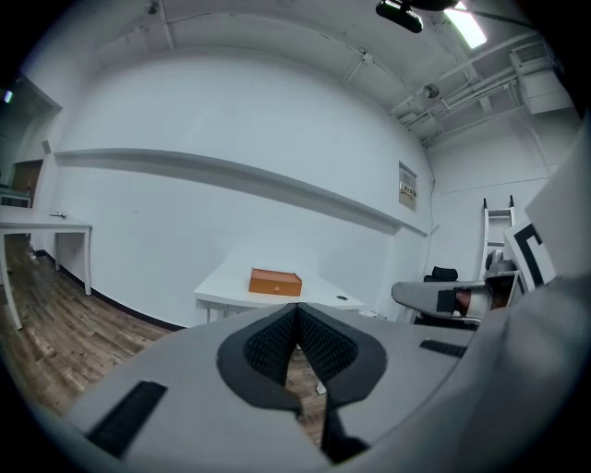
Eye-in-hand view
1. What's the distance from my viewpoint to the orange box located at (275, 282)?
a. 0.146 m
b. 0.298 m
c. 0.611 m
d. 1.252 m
c
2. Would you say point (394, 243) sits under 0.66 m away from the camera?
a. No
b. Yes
a
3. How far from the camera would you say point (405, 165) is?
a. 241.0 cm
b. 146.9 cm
b
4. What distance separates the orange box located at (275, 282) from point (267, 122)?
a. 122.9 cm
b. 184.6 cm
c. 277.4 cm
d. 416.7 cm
a
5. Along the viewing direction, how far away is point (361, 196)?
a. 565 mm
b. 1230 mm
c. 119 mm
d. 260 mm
b
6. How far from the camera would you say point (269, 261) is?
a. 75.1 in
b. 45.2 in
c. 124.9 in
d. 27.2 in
b
